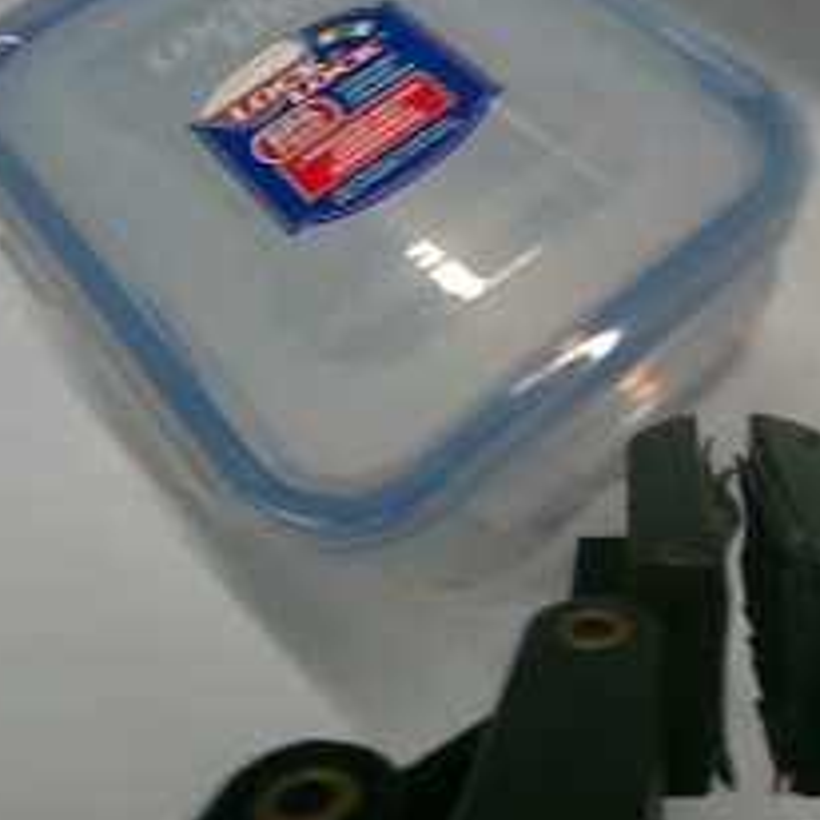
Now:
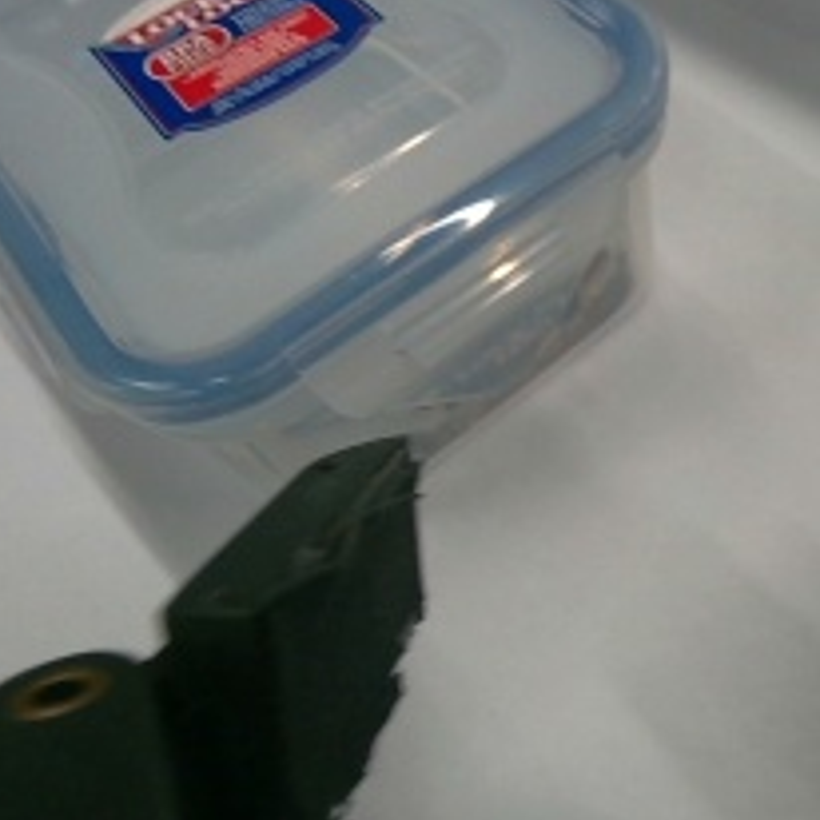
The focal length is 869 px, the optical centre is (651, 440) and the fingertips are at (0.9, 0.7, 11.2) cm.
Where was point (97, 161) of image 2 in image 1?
[218, 258]
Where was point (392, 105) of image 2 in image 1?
[528, 192]
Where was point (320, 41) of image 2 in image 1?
[439, 117]
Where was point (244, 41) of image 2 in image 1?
[357, 117]
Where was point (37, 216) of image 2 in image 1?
[161, 320]
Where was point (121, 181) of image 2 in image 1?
[248, 282]
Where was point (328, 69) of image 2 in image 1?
[452, 150]
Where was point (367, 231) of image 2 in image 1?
[520, 338]
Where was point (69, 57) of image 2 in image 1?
[169, 136]
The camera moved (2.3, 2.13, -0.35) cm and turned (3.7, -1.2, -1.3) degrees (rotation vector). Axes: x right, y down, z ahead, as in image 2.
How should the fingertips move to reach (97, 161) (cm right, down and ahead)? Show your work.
Match in image 1: (218, 258)
Lens distortion: small
Without the rotation = (218, 258) rotated by (-3.7, 1.2, 1.3) degrees = (249, 308)
Disparity in x = 249 - 97 = 152 px
Pixels from centre = 249 - 651 = -402 px
Depth = (focal length × move right - pixels from centre × move ahead) / disparity = (869 × 2.3 - (-402) × (-0.35)) / 152 = (1998.7 - 140.7) / 152 = 1858 / 152 = 12.2 cm
Right of the camera = (x - centre x) × depth / focal length = (97 - 651) × 12.2 / 869 = -7.8 cm
Down from the camera = (y - centre y) × depth / focal length = (161 - 440) × 12.2 / 869 = -3.9 cm
Offset = (right, down, depth) - fingertips = (-7.8, -3.9, 12.2) - (0.9, 0.7, 11.2) = (-8.7, -4.6, 1.0) cm
Between the fingers? no
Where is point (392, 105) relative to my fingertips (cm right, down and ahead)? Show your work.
Match in image 1: (528, 192)
Lens distortion: small
Without the rotation = (528, 192) rotated by (-3.7, 1.2, 1.3) degrees = (553, 250)
Disparity in x = 553 - 392 = 161 px
Pixels from centre = 553 - 651 = -98 px
Depth = (focal length × move right - pixels from centre × move ahead) / disparity = (869 × 2.3 - (-98) × (-0.35)) / 161 = (1998.7 - 34.3) / 161 = 1964.4 / 161 = 12.2 cm
Right of the camera = (x - centre x) × depth / focal length = (392 - 651) × 12.2 / 869 = -3.6 cm
Down from the camera = (y - centre y) × depth / focal length = (105 - 440) × 12.2 / 869 = -4.7 cm
Offset = (right, down, depth) - fingertips = (-3.6, -4.7, 12.2) - (0.9, 0.7, 11.2) = (-4.5, -5.4, 1.0) cm
Between the fingers? no
